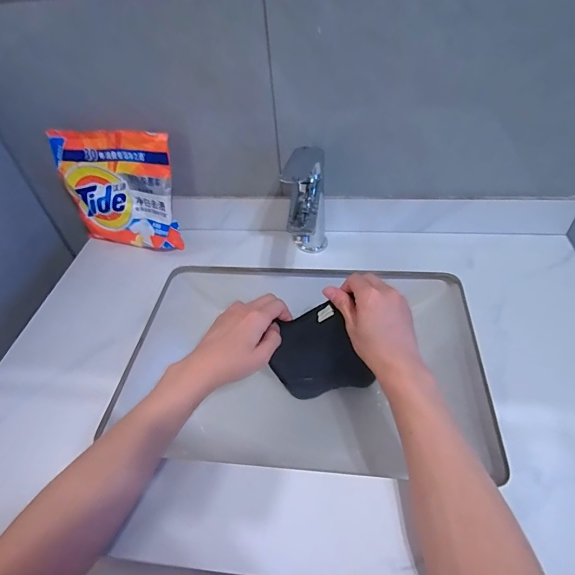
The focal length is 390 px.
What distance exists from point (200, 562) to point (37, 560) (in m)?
0.132

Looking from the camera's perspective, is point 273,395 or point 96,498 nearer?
point 96,498

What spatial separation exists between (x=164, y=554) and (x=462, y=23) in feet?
2.101

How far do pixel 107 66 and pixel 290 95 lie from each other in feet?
0.844

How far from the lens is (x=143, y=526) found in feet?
1.211

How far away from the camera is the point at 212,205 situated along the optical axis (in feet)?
2.182

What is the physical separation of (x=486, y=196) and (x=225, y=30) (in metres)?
0.432

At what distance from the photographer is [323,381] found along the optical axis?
1.880 feet

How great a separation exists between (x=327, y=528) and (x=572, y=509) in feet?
0.747

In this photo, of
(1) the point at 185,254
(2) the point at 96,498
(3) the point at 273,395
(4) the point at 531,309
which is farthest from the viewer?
(1) the point at 185,254

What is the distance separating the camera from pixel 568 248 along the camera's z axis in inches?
23.32

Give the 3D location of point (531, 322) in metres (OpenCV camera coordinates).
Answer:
(0.307, 0.044, 0.488)

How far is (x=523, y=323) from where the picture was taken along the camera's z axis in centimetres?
49.0

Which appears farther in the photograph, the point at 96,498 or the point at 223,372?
the point at 223,372

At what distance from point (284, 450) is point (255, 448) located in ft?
0.132

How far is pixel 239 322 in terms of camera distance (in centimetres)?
45.3

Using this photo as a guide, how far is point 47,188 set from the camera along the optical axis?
70.0 centimetres

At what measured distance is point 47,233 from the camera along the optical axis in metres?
0.713

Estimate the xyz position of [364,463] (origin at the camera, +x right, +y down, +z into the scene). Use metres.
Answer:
(0.098, 0.223, 0.487)

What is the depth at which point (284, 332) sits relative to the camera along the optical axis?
1.656ft

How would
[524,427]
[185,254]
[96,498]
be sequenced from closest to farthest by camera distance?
[96,498] → [524,427] → [185,254]

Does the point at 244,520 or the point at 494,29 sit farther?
the point at 494,29

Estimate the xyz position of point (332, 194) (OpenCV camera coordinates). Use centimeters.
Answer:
(7.1, -14.5, 61.7)
